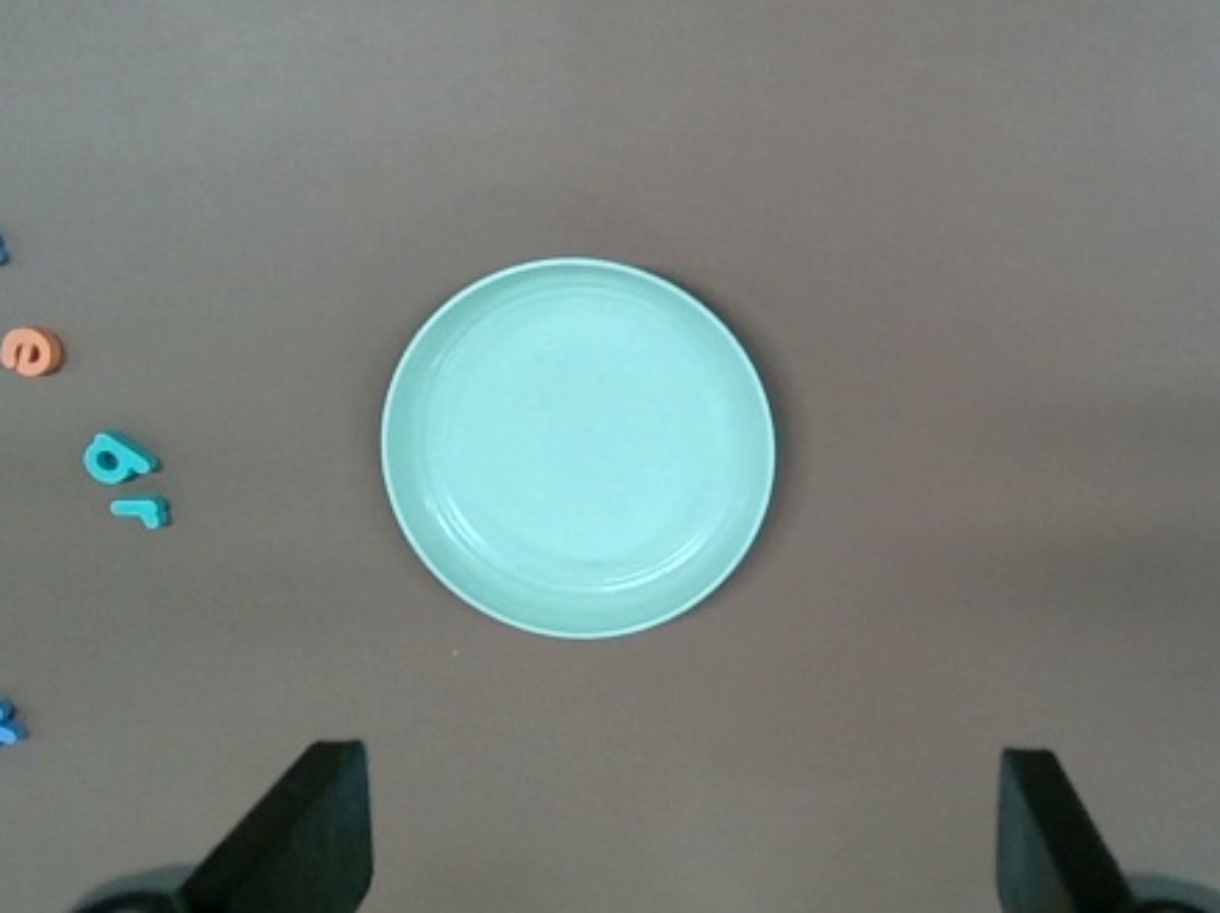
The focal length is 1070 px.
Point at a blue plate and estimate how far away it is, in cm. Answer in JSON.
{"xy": [576, 419], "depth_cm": 55.9}
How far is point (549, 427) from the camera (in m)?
0.560
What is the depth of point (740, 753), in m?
0.600
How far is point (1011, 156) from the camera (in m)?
0.536
